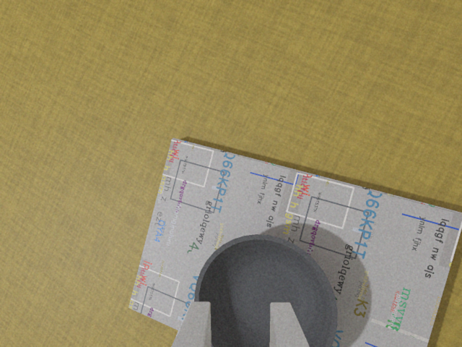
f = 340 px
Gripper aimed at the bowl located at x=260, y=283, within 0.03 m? No.
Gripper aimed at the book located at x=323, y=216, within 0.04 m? No.
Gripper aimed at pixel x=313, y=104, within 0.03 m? No.
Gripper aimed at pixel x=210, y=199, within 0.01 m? No.
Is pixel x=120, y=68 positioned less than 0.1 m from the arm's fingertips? No.
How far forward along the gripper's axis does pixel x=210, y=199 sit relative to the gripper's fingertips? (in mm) About 150 mm along the axis.
